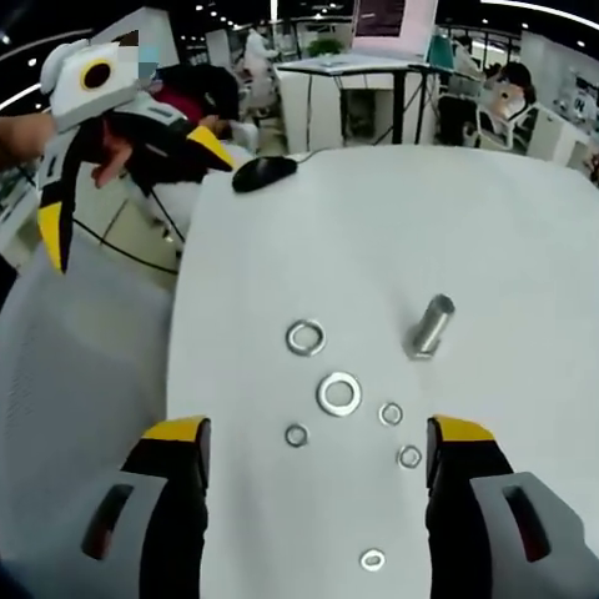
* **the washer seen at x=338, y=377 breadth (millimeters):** 34
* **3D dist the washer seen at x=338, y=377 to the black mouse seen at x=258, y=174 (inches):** 12.3
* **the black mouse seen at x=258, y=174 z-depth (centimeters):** 35.9
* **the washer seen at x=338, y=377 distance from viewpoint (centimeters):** 20.2
